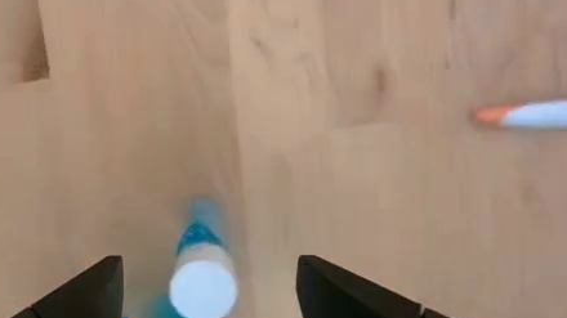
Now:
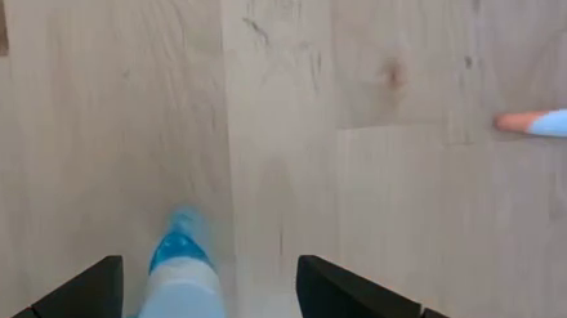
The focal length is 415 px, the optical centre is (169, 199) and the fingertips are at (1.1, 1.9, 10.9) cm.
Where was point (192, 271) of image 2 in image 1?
[210, 254]
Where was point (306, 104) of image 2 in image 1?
[304, 108]
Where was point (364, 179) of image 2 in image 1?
[357, 171]
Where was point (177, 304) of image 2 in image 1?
[199, 280]
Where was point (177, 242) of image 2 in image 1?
[197, 232]
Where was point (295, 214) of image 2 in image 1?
[299, 203]
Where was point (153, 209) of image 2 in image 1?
[178, 201]
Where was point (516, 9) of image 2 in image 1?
[487, 16]
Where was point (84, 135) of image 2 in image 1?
[116, 143]
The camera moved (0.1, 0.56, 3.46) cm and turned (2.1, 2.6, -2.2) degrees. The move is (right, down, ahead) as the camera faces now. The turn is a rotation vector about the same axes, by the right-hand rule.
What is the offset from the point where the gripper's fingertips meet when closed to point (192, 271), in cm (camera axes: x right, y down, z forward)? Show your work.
Match in image 1: (210, 254)
Lens distortion: small
Without the rotation = (210, 254) rotated by (-2.1, -2.6, 2.2) degrees = (189, 271)
Shift in x = 189 - 192 = -3 px, too small to triangulate
Depth ≈ 11.7 cm
Right of the camera = (x - centre x) · depth / focal length = (192 - 169) · 11.7 / 415 = 0.6 cm
Down from the camera = (y - centre y) · depth / focal length = (271 - 199) · 11.7 / 415 = 2.0 cm
Offset = (right, down, depth) - fingertips = (0.6, 2.0, 11.7) - (1.1, 1.9, 10.9) = (-0.5, 0.1, 0.8) cm
Between the fingers? maybe
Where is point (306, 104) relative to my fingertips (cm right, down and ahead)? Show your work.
Match in image 1: (304, 108)
Lens distortion: small
Without the rotation = (304, 108) rotated by (-2.1, -2.6, 2.2) degrees = (286, 130)
Shift in y = 130 - 104 = 26 px
Pixels from centre = 130 - 199 = -69 px
Depth = (focal length · move down - pixels from centre · move ahead) / shift = (415 · 0.56 - (-69) · 3.46) / 26 = (232.4 - (-238.74)) / 26 = 471.14 / 26 = 18.1 cm
Right of the camera = (x - centre x) · depth / focal length = (306 - 169) · 18.1 / 415 = 6.0 cm
Down from the camera = (y - centre y) · depth / focal length = (104 - 199) · 18.1 / 415 = -4.1 cm
Offset = (right, down, depth) - fingertips = (6.0, -4.1, 18.1) - (1.1, 1.9, 10.9) = (4.9, -6.0, 7.2) cm
Between the fingers? no
